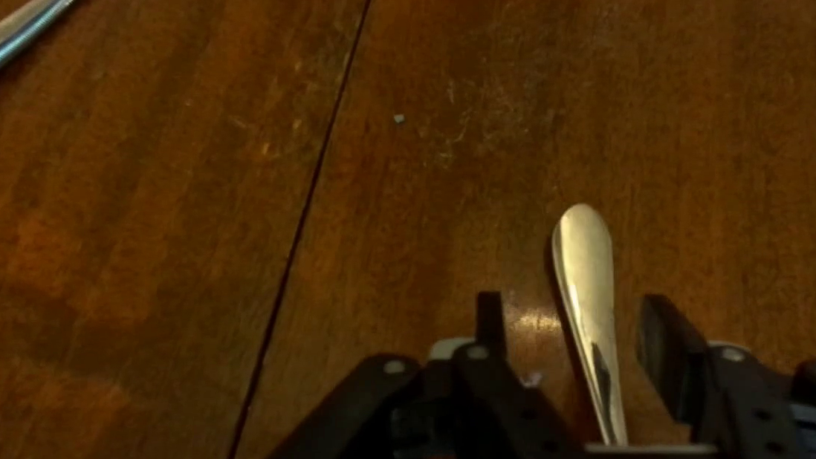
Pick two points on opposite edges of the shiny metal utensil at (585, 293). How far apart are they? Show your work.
Real size: about 7.5 cm
Endpoints: (578, 204), (594, 406)
Size in the image = sqrt((594 - 578)^2 + (406 - 204)^2) = 203 px
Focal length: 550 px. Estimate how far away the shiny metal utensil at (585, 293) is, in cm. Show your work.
Distance = focal length * real size / size in the image = 550 * 7.5 / 203 = 20.3 cm
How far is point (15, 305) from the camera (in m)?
0.179
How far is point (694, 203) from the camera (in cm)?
21.6
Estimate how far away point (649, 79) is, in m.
0.234
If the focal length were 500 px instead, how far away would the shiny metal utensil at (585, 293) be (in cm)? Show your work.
Distance = focal length * real size / size in the image = 500 * 7.5 / 203 = 18.5 cm
